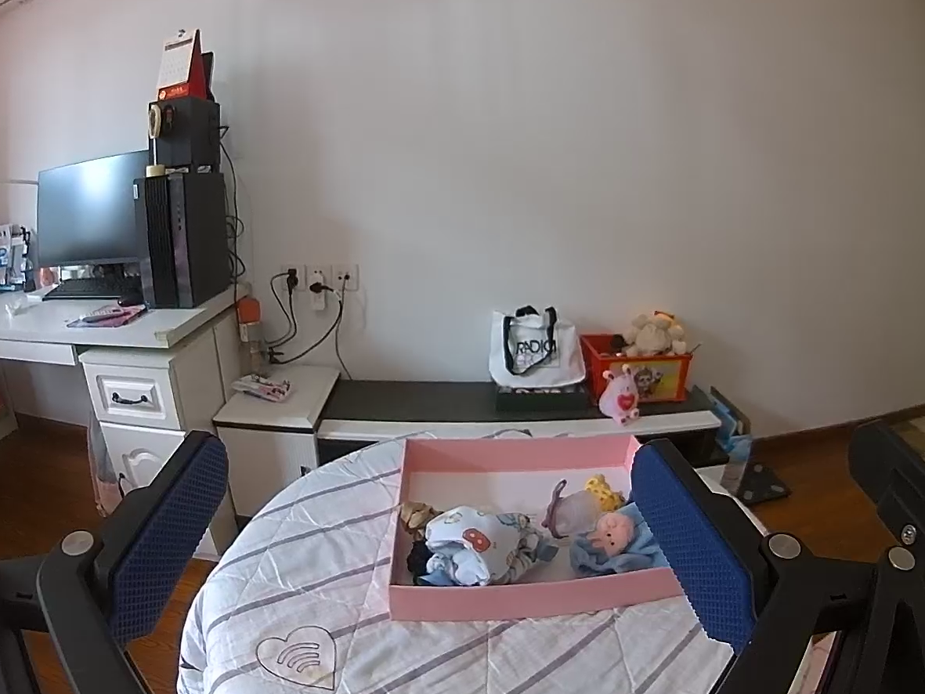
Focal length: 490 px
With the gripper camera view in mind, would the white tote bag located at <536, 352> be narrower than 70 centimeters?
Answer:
Yes
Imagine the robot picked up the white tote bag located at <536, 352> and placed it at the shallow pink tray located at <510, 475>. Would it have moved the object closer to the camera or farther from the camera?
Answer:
Closer
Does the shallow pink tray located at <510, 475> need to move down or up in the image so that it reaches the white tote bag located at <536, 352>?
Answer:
Up
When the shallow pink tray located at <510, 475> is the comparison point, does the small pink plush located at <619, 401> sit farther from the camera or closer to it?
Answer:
Farther
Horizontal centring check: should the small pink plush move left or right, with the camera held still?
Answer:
Left
